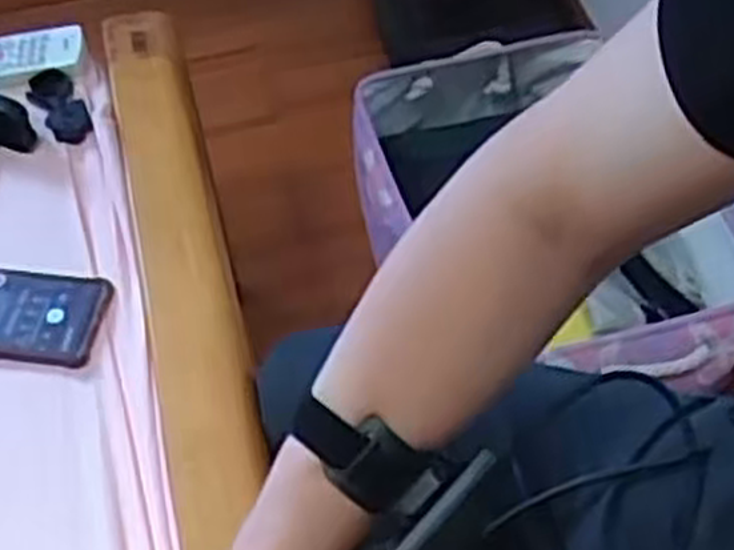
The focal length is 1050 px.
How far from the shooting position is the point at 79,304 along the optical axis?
822 mm

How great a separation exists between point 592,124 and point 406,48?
1372 millimetres

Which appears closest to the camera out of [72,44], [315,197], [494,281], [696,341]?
[494,281]

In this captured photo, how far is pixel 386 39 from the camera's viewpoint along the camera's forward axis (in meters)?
1.706

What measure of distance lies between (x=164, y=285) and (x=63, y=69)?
0.284 meters

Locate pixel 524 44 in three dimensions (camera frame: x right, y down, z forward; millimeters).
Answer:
(212, -310, 1397)

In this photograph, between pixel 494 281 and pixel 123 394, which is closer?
pixel 494 281

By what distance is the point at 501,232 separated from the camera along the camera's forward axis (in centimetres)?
45.4

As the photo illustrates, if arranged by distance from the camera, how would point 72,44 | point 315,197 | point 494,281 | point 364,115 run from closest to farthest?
point 494,281 < point 72,44 < point 364,115 < point 315,197

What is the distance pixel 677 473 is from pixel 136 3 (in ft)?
5.112

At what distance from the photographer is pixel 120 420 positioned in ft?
2.489

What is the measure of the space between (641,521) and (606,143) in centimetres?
26.7

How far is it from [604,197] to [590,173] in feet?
0.039

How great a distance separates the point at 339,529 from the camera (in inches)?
18.94

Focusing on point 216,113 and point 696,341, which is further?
point 216,113

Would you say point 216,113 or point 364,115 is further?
point 216,113

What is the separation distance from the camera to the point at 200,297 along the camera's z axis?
81.0 cm

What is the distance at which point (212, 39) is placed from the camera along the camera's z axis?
1850 mm

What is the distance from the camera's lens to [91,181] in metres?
0.915

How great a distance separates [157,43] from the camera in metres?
1.010

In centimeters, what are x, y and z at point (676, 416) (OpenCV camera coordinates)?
(18.6, 8.4, 63.1)

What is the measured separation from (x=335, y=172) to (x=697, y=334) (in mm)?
651

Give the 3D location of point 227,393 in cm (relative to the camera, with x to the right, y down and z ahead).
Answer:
(-10.0, 8.4, 75.8)
